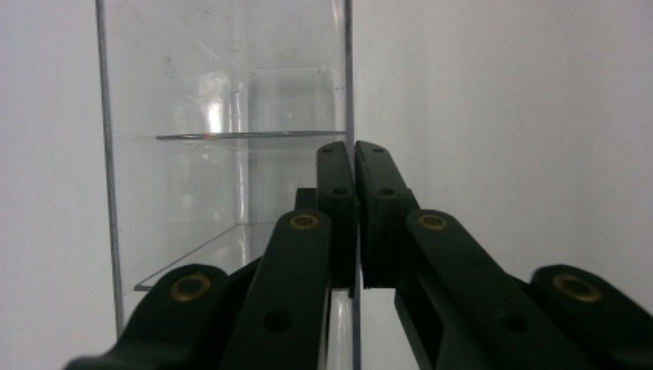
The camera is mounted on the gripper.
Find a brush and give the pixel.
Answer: Not in frame.
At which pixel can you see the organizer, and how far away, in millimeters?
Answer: [224, 154], 200 millimetres
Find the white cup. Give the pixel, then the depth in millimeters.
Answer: No white cup in this image.
